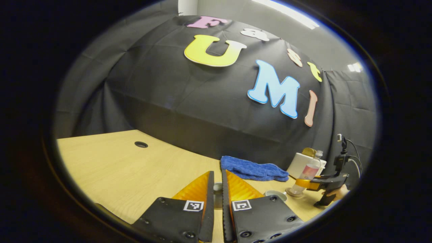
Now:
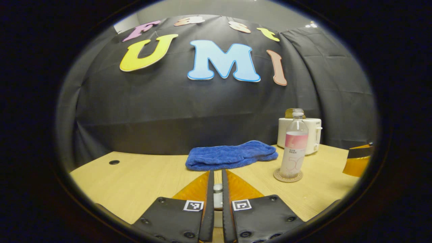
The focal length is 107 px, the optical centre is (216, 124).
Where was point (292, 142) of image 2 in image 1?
[308, 172]
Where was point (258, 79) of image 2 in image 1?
[295, 117]
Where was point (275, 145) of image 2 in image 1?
[287, 171]
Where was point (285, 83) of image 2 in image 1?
[311, 124]
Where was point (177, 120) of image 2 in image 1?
[223, 127]
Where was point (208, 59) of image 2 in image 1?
[267, 84]
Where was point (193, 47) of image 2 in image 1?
[257, 66]
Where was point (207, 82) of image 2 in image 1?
[259, 105]
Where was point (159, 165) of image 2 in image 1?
[193, 162]
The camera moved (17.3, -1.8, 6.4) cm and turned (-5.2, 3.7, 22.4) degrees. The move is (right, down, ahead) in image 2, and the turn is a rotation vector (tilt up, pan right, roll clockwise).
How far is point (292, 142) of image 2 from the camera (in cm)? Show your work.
Match in image 1: (308, 172)
Lens distortion: too large to triangulate
Depth by eye ≈ 21.3 cm
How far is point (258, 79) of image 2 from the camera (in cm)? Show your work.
Match in image 1: (295, 117)
Lens distortion: too large to triangulate
Depth by eye ≈ 51.9 cm
